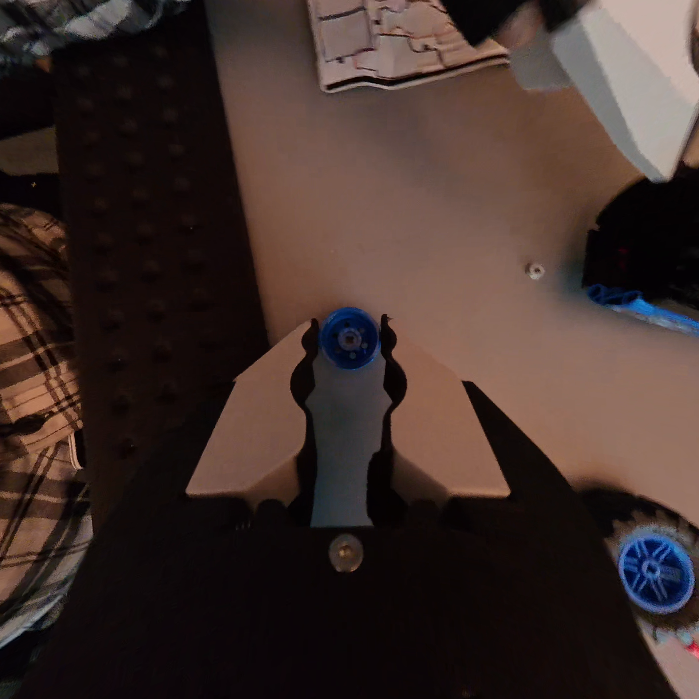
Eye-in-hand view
In three-dimensional space, how far apart are the point at (348, 193) and the point at (449, 501)?
A: 17.5 cm
B: 10.9 cm
A
Which of the point at (363, 427) and the point at (449, 501) is at the front, depth-wise?
A: the point at (363, 427)
B: the point at (449, 501)
B
How far is the point at (186, 321) to the point at (345, 517)?
A: 13.1 cm
B: 25.7 cm
A
Which sits in front relative to the camera, the point at (186, 321) or the point at (512, 27)?
A: the point at (512, 27)
B: the point at (186, 321)
A
Compute the depth of the point at (345, 517) in camera coordinates.
A: 26.8 cm
B: 15.4 cm
B
In the actual world, the point at (363, 427) is how far from the point at (14, 62)?
A: 30.0 cm
B: 17.3 cm
A
Would you say the point at (14, 62) sits under 8 cm away from the camera?
A: No
B: Yes
A
